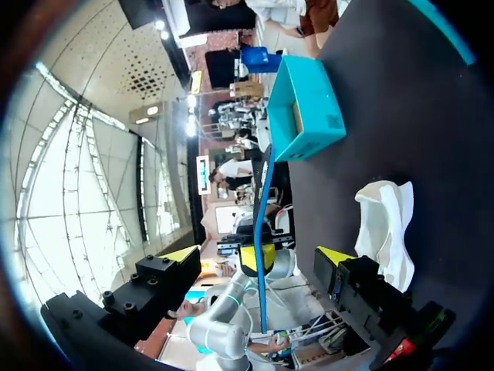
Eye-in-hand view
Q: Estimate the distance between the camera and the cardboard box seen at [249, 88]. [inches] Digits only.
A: 179.8
